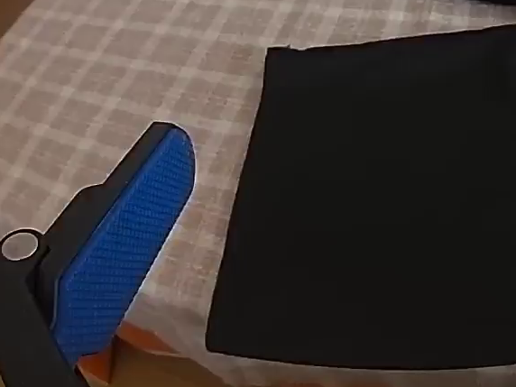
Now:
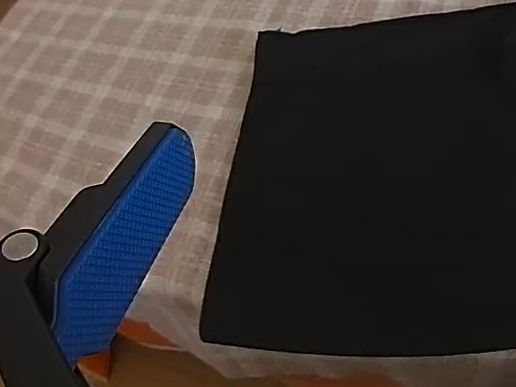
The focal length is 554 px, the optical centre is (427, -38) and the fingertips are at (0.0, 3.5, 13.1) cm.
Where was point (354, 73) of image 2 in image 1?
[367, 92]
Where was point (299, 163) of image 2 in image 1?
[313, 181]
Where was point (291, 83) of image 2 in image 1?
[300, 98]
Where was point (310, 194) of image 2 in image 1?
[324, 211]
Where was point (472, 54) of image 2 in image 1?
[479, 73]
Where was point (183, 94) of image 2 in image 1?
[192, 107]
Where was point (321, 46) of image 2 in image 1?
[330, 62]
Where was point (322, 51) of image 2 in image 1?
[331, 68]
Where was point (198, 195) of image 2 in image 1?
[205, 206]
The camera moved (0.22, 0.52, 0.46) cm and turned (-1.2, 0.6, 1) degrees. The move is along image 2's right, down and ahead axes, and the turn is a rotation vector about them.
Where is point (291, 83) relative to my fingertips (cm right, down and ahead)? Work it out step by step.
In image 1: (300, 98)
Lens distortion: small
Without the rotation = (300, 98) rotated by (1.2, -0.6, -1) degrees = (297, 88)
Shift in x = 297 − 291 = 6 px, too small to triangulate
Depth by eye ≈ 32.2 cm
Right of the camera ≈ -8.2 cm
Down from the camera ≈ 7.3 cm
Offset = (right, down, depth) − fingertips = (-8.2, 7.3, 32.2) − (0.0, 3.5, 13.1) = (-8.2, 3.8, 19.1) cm
Would closing now pinch that exact spot? no
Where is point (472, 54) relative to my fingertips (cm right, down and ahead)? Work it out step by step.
In image 1: (479, 73)
Lens distortion: small
Without the rotation = (479, 73) rotated by (1.2, -0.6, -1) degrees = (475, 60)
Shift in y = 60 − 54 = 6 px, too small to triangulate
Depth by eye ≈ 33.3 cm
Right of the camera = (x − centre x) × depth / focal length = (472 − 427) × 33.3 / 554 = 2.7 cm
Down from the camera = (y − centre y) × depth / focal length = (54 − (-38)) × 33.3 / 554 = 5.5 cm
Offset = (right, down, depth) − fingertips = (2.7, 5.5, 33.3) − (0.0, 3.5, 13.1) = (2.7, 2.0, 20.2) cm
Would closing now pinch that exact spot? no
